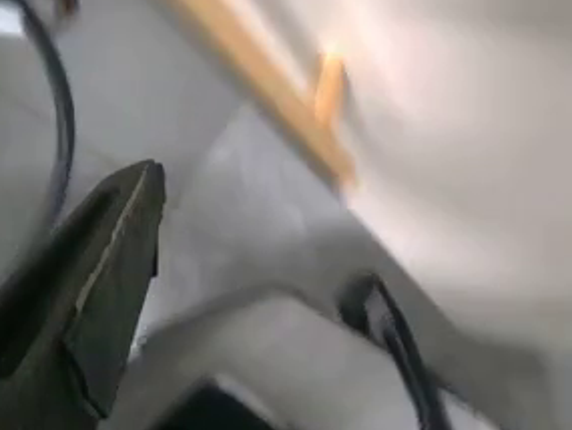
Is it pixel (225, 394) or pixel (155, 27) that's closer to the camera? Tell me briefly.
pixel (225, 394)
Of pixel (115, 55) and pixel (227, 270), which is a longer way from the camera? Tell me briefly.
It's pixel (227, 270).
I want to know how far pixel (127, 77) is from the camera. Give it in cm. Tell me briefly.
Maybe 78.3 centimeters.
